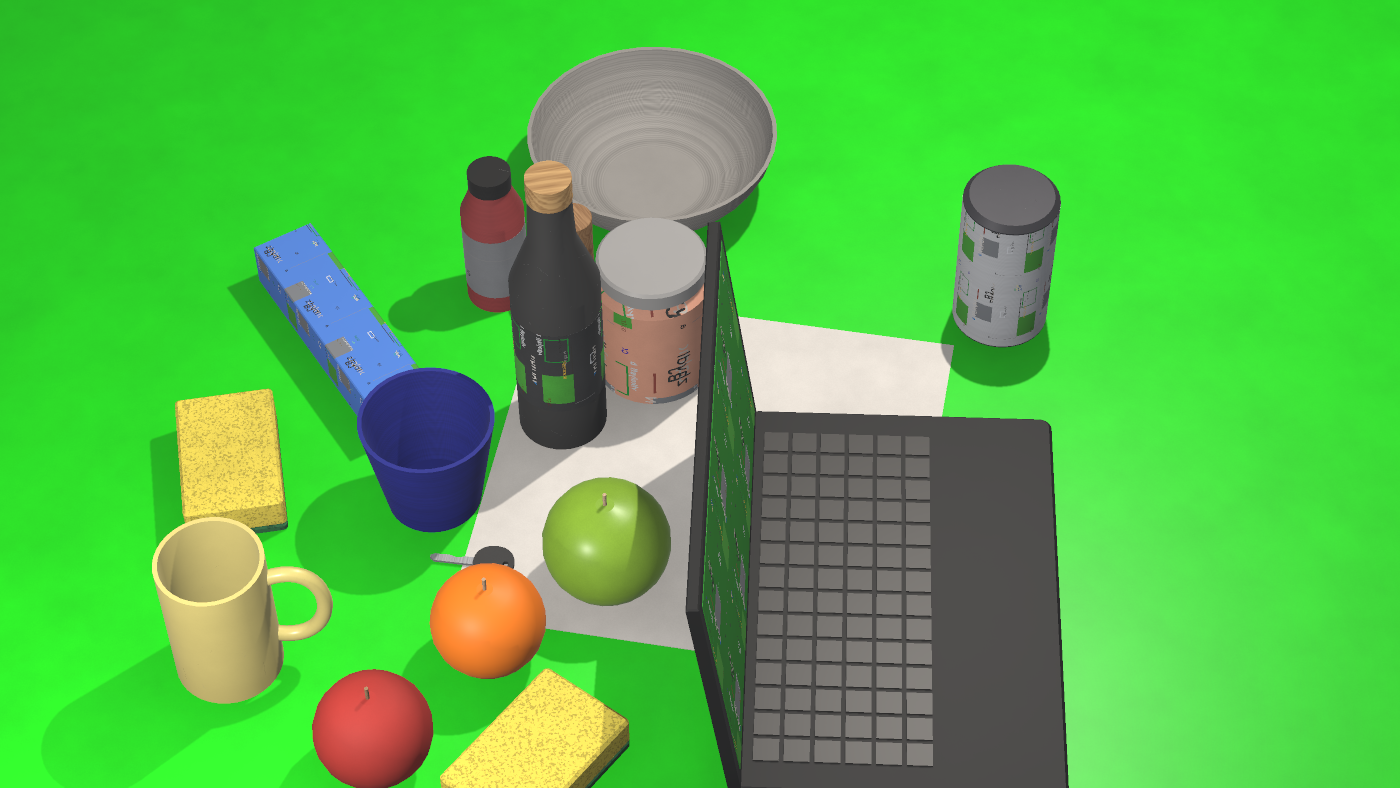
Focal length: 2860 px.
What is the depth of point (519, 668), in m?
1.797
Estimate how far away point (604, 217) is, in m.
2.009
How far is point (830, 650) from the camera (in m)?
1.815
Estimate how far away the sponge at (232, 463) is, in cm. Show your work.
True size: about 6.6 cm
Edge pixels: (180, 469), (280, 459)
Size in the image = sqrt((280 - 180)^2 + (469 - 459)^2) = 100 px
Distance = focal length * true size / size in the image = 2860 * 6.6 / 100 = 188.8 cm
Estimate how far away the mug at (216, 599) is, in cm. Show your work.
True size: about 11.1 cm
Edge pixels: (159, 546), (282, 660)
Size in the image = sqrt((282 - 159)^2 + (660 - 546)^2) = 168 px
Distance = focal length * true size / size in the image = 2860 * 11.1 / 168 = 189.0 cm
